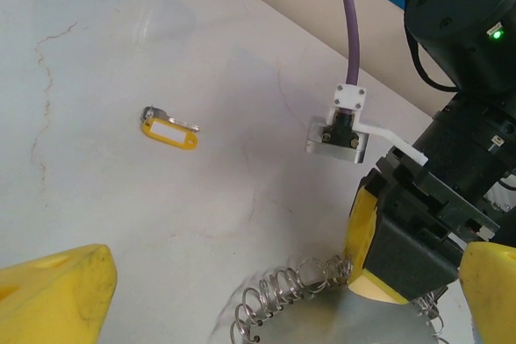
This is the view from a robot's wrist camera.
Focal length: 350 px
**Question:** left or right of the gripper, the yellow tag at pixel (159,129)?
A) right
B) left
**Answer:** B

**Question:** What distance separates the yellow tag at pixel (159,129) from the camera?
A) 15.2 centimeters
B) 29.9 centimeters
**Answer:** B

